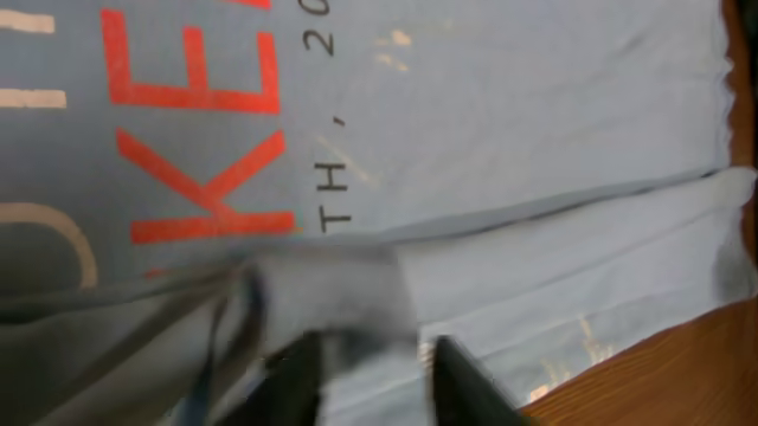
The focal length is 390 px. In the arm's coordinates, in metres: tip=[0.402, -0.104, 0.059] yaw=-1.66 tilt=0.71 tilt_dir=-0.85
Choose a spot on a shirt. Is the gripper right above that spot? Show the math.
Shirt: pixel (338, 290)
Where the gripper would land: (294, 304)
Offset right in the image: about 0.019 m
Offset up in the image: about 0.004 m
Image right, in the arm's axes = (cos(yaw), sin(yaw)) = (cos(-1.66), sin(-1.66)) = (-0.089, -0.996)
Image up, in the arm's axes = (-sin(yaw), cos(yaw)) = (0.996, -0.089)
Move = offset right * image right + offset up * image up = 0.019 * (-0.089, -0.996) + 0.004 * (0.996, -0.089) = (0.002, -0.019) m
Target = tip + move = (0.402, -0.104) + (0.002, -0.019) = (0.404, -0.123) m
Length of the move = sqrt(0.002^2 + (-0.019)^2) = 0.019 m
Lined up (within 0.02 m)? 0.019 < 0.02, so yes
